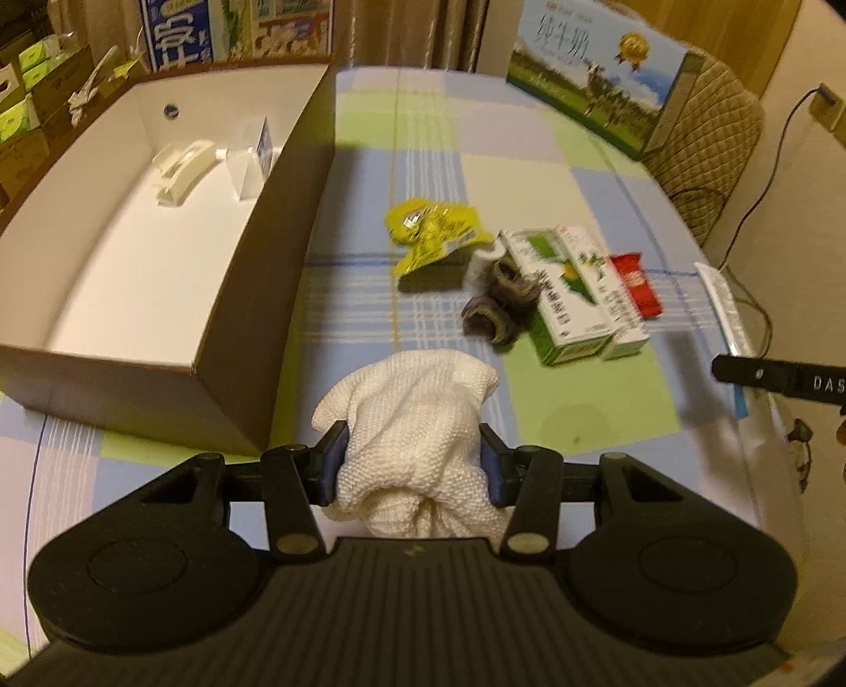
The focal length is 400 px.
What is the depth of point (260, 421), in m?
0.211
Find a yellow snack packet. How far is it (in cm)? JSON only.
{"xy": [436, 230], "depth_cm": 30.7}
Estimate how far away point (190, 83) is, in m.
0.308
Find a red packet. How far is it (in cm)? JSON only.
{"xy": [627, 263], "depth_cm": 32.6}
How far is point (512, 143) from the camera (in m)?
0.455
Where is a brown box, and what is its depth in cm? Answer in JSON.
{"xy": [145, 318], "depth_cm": 26.6}
